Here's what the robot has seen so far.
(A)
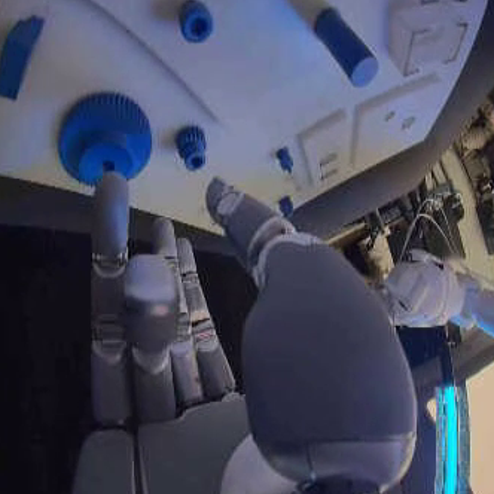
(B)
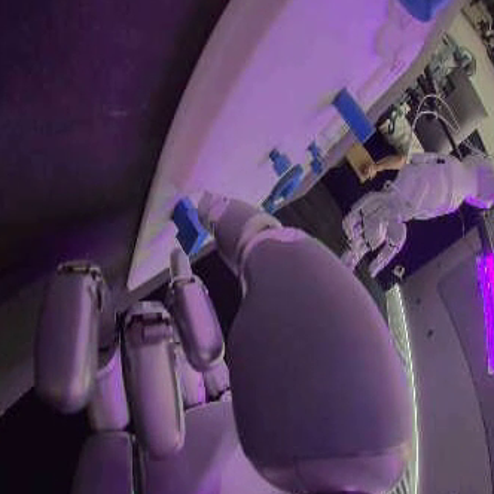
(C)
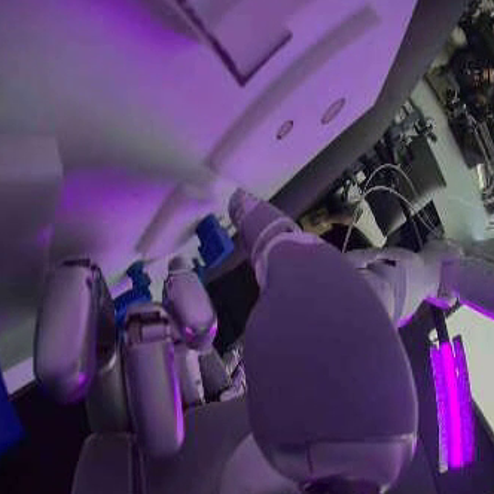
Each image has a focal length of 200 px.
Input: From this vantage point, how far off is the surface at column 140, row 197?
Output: 3 inches or so.
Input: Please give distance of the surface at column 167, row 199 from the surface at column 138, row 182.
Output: Around 1 inch, point to point.
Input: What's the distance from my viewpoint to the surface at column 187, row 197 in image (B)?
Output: The surface at column 187, row 197 in image (B) sits about 5 inches away.
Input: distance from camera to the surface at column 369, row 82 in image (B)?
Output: Somewhere near 8 inches.
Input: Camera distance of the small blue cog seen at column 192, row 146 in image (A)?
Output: I'd estimate 5 inches.
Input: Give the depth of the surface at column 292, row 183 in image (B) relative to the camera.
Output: 12 inches or so.
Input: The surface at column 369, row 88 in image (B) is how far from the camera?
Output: Maybe 8 inches.
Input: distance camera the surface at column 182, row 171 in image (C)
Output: It's about 4 inches away.
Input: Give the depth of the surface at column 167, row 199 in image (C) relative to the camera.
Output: 4 inches.
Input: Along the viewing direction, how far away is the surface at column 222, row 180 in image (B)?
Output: Its depth is about 5 inches.
